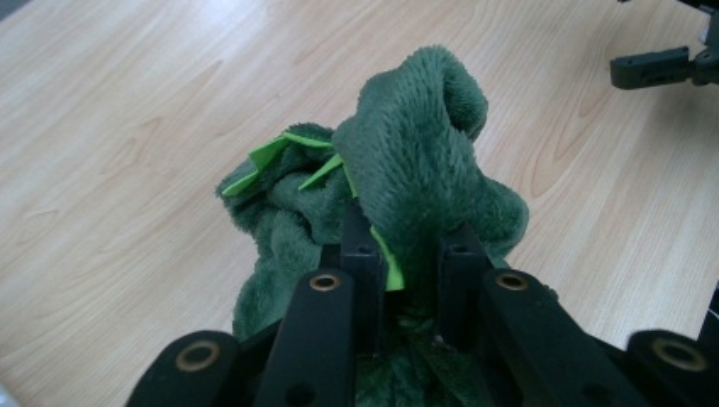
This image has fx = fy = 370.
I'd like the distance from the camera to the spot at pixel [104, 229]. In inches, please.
Estimated at 10.2 in.
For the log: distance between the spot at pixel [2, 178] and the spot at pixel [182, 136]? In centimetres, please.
roughly 13.2 cm
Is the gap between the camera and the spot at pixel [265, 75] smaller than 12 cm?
no
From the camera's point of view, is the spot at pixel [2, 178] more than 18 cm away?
yes
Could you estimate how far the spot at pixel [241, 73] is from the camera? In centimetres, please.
Somewhere near 30.9 cm.
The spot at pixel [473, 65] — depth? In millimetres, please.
I'd estimate 317 mm.
